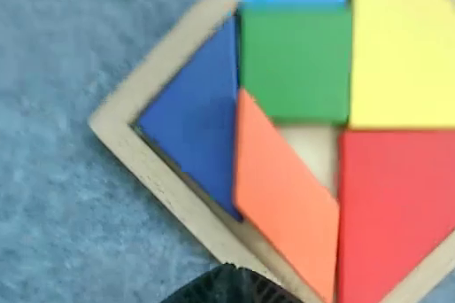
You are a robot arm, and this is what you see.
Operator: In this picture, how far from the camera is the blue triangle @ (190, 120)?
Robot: 0.131 meters
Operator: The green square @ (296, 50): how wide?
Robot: 0.035 meters
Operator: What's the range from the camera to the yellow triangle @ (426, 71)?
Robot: 0.130 meters
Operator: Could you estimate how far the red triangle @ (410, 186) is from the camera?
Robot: 0.133 meters
